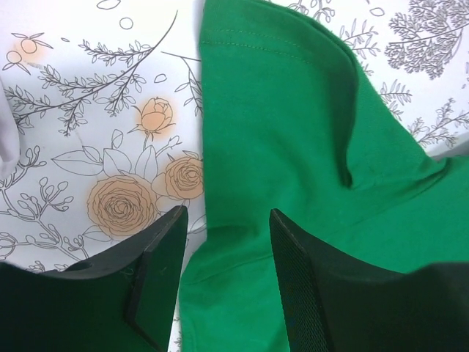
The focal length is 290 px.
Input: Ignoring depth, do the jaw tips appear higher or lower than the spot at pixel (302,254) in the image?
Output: higher
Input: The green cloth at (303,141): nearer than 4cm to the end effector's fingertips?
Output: no
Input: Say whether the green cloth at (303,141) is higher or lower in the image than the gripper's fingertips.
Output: higher
